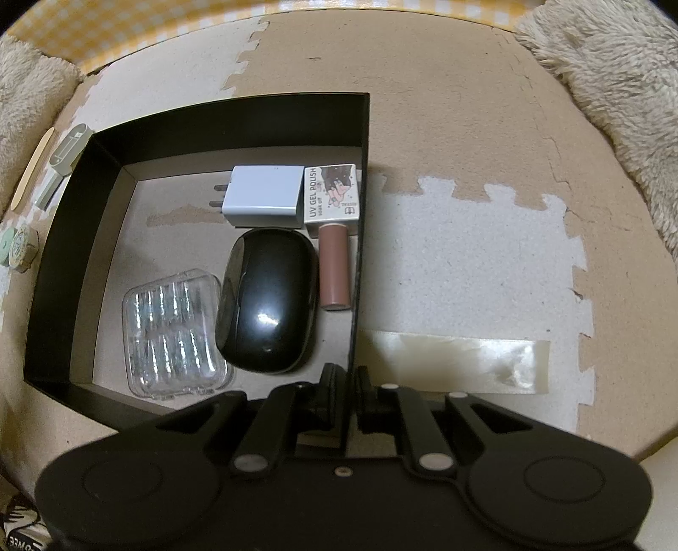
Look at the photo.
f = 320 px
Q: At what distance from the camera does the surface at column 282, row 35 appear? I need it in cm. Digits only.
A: 25.6
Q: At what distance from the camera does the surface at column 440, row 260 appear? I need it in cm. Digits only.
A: 18.2
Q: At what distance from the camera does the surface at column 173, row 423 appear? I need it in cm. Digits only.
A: 6.4
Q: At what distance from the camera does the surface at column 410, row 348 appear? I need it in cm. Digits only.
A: 16.8
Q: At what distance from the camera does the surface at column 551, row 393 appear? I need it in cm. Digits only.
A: 15.8
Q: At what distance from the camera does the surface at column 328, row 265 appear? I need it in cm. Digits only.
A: 16.4
